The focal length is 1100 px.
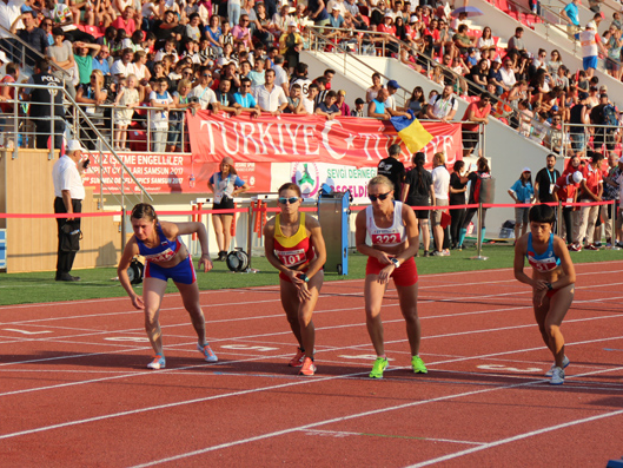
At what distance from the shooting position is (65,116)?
20.6m

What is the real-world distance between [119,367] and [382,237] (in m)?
2.75

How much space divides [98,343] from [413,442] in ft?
17.7

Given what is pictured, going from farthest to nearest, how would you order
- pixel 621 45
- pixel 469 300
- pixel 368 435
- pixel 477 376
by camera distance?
pixel 621 45 → pixel 469 300 → pixel 477 376 → pixel 368 435

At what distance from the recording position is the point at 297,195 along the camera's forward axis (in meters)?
9.88

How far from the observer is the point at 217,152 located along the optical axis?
75.2 feet

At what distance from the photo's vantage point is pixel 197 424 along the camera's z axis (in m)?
7.79

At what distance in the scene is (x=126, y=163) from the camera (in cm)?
2138

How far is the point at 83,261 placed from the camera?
1989cm

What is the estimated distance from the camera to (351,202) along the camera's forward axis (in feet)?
83.2

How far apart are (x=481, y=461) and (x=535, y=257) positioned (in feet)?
10.3

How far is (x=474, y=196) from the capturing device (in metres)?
25.0

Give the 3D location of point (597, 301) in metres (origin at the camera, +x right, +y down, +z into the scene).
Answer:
(4.13, 0.97, 16.05)

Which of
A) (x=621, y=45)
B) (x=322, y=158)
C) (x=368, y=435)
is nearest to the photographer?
(x=368, y=435)

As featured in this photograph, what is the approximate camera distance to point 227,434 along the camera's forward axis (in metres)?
7.50

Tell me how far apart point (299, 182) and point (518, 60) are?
12.8 meters

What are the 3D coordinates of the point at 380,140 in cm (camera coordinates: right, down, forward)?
(165, -221, 2629)

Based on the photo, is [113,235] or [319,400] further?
[113,235]

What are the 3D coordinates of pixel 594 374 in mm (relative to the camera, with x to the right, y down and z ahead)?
(2548, 1264, 10018)

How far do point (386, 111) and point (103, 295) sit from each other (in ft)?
42.3

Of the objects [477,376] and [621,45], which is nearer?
[477,376]

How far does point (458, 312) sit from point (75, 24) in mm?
13727

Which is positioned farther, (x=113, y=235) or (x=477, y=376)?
(x=113, y=235)
